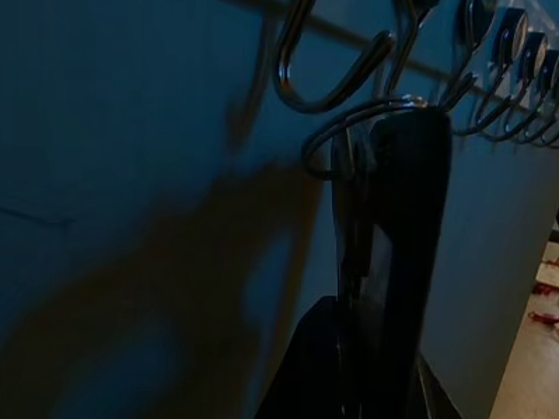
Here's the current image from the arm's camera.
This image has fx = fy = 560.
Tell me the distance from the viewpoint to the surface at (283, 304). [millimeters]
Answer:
Roughly 131mm
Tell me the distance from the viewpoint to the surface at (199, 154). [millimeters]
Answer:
Roughly 94mm
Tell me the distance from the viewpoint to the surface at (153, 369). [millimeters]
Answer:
Roughly 100mm
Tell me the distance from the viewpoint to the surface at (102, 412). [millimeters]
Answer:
Roughly 93mm
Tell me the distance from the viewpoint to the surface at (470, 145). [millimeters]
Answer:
Roughly 212mm
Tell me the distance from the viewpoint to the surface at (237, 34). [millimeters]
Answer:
Roughly 92mm
